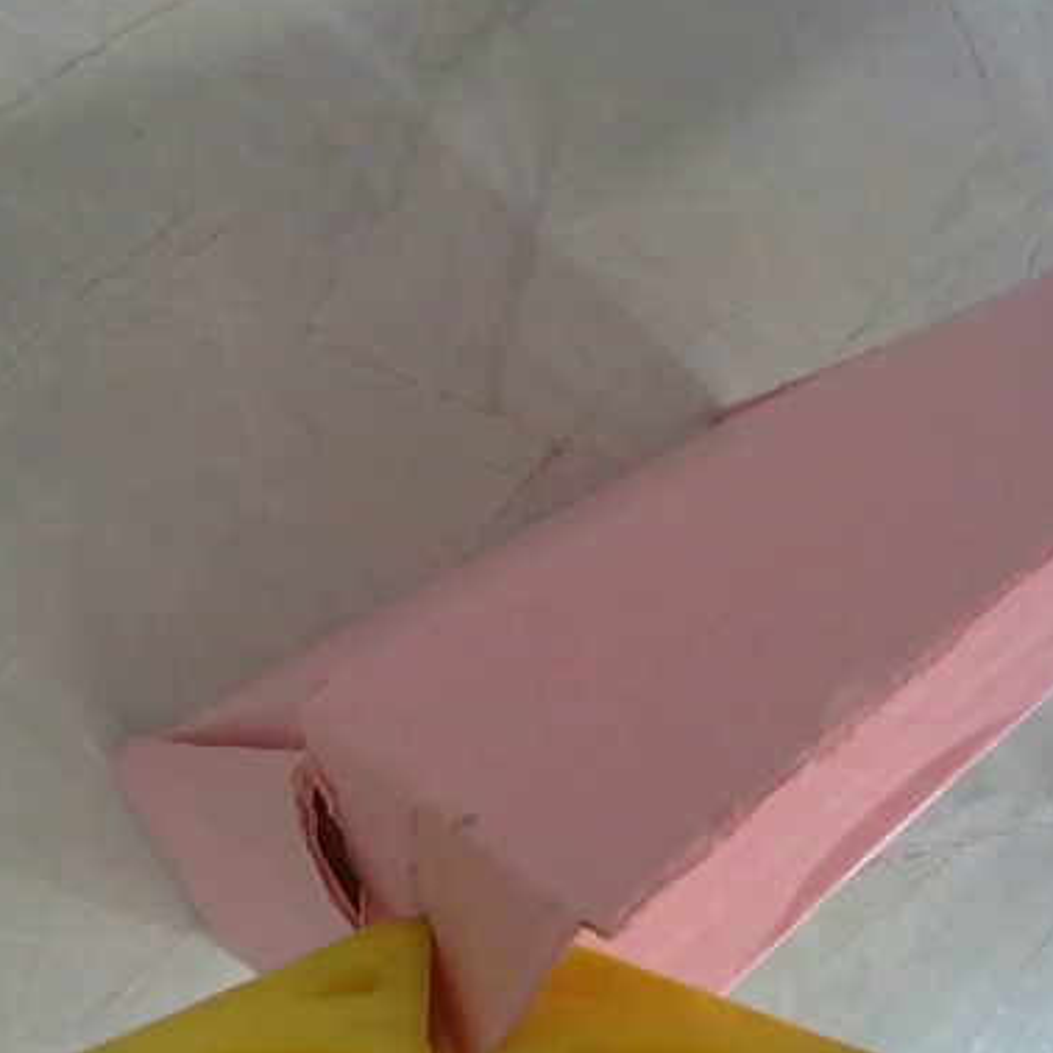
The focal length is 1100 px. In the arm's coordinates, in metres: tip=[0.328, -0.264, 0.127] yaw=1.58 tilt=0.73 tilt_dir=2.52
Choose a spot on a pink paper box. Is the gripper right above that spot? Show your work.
Pink paper box: pixel (644, 728)
Where the gripper would land: (183, 857)
Gap right in the image ≈ 0.005 m
Gap up in the image ≈ 0.022 m
Image right, in the arm's axes = (cos(yaw), sin(yaw)) = (cos(1.58), sin(1.58)) = (-0.009, 1.000)
Image up, in the arm's axes = (-sin(yaw), cos(yaw)) = (-1.000, -0.009)
Move = gap right · image right + gap up · image up = 0.005 · (-0.009, 1.000) + 0.022 · (-1.000, -0.009) = (-0.022, 0.005) m
New position = tip + move = (0.328, -0.264) + (-0.022, 0.005) = (0.306, -0.259) m
Distance to move = √((-0.022)² + 0.005²) = 0.023 m
Lined up (within 0.02 m)? 0.023 ≥ 0.02, so no
